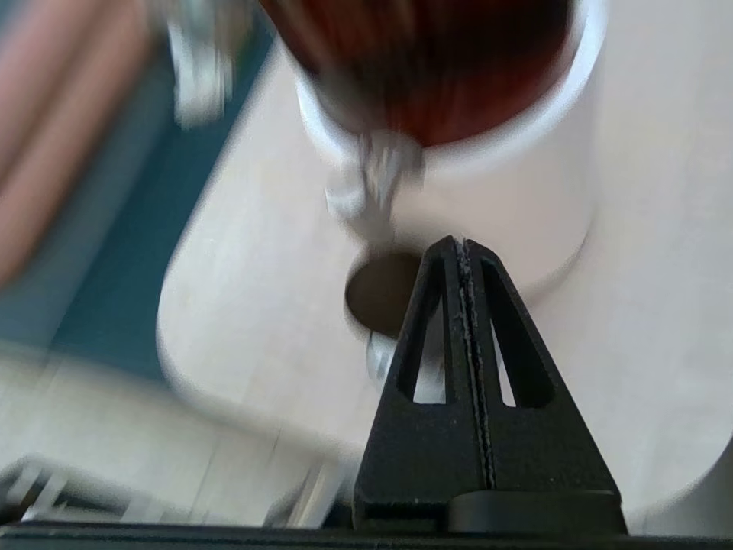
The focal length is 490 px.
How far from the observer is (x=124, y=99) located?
1.281 m

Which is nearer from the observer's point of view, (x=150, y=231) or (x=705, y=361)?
(x=705, y=361)

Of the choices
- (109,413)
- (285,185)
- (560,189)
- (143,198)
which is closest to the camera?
(560,189)

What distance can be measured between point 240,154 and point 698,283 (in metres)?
0.594

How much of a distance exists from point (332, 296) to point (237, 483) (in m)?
1.064

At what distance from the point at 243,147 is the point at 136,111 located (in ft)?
2.499

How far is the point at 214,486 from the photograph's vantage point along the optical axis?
4.688 ft

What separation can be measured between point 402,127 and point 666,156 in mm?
349

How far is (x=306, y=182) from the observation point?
649mm

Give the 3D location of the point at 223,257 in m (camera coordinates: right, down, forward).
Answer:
(-0.183, -0.023, 0.653)

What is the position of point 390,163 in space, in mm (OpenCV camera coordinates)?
(14, -63, 281)

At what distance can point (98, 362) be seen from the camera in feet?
3.683

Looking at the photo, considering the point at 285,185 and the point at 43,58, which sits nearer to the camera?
the point at 285,185

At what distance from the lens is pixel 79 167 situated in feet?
3.802

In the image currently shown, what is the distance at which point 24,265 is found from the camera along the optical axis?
1.089 meters

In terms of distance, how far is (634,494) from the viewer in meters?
0.372

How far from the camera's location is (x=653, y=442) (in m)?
0.380

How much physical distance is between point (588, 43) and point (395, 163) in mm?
133

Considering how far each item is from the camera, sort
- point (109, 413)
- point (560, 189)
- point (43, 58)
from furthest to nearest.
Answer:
point (109, 413)
point (43, 58)
point (560, 189)

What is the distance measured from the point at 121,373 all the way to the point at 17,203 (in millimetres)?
408

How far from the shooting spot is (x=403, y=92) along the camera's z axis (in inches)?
9.86

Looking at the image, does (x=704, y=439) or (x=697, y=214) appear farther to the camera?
(x=697, y=214)

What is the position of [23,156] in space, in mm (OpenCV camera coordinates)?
(-706, -244, 1078)
